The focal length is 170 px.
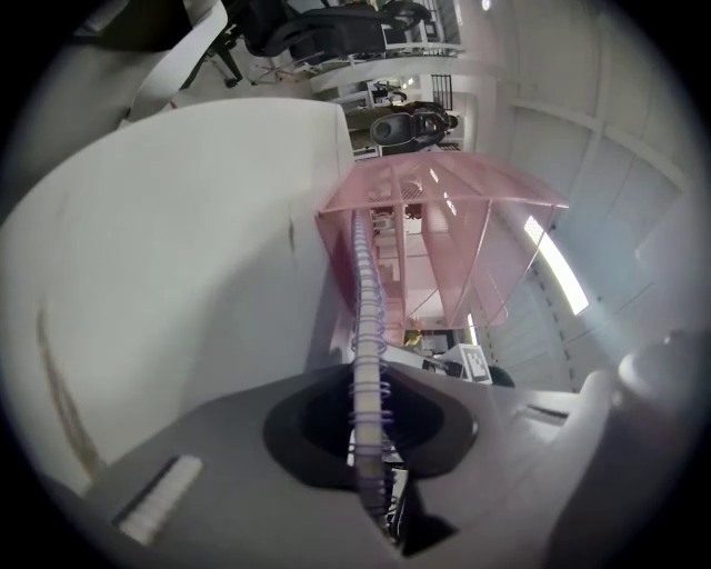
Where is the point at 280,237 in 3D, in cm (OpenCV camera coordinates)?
(-5.1, -3.1, 10.3)

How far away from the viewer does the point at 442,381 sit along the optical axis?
69mm

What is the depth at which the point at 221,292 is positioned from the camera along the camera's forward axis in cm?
6.1

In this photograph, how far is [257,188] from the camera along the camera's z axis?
0.079m

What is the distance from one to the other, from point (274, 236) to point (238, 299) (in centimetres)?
4.7

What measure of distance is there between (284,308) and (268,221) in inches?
2.22

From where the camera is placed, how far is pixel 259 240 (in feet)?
0.275

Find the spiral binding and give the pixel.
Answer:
(367,333)

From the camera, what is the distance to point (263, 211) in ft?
0.283

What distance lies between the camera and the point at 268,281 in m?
0.092

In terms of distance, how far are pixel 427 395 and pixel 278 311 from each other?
3.72 inches

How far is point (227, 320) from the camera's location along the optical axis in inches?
2.47

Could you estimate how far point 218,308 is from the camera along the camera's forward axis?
5.9cm

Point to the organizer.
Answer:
[444, 222]

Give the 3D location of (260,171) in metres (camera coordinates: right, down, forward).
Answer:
(-0.057, -0.066, 0.079)
